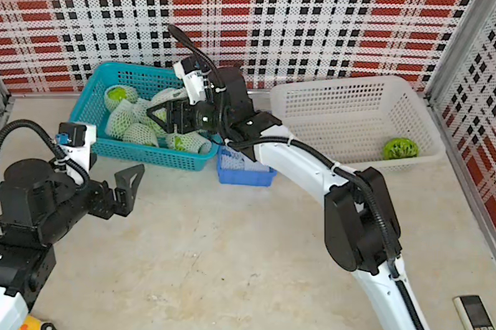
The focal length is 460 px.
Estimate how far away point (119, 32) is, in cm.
113.7
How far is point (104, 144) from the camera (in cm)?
104.1
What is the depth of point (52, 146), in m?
0.62
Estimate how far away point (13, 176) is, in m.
0.56
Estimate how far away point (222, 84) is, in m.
0.79
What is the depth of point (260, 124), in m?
0.78
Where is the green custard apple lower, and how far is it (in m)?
(395, 148), 1.031 m
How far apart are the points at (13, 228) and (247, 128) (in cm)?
40.0
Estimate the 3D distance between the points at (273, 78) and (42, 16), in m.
0.62
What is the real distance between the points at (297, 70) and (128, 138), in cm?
51.3
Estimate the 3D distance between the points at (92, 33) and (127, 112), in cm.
22.4
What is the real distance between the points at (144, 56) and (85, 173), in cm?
61.9
